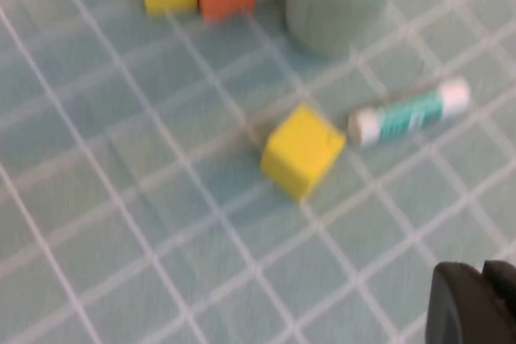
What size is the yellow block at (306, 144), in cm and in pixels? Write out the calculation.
Physical span ~ 4.9 cm
Edges: (276, 181), (325, 121)
Span in the image = sqrt((325 - 276)**2 + (181 - 121)**2) = 77 px
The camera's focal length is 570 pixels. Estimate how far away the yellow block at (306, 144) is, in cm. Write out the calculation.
Depth = focal length * physical span / span in the image = 570 * 4.9 / 77 = 36.3 cm
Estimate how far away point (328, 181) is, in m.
0.374
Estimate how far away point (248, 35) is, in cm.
40.8
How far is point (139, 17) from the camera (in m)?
0.401
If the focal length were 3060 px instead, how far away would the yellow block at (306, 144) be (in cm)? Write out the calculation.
Depth = focal length * physical span / span in the image = 3060 * 4.9 / 77 = 194.7 cm
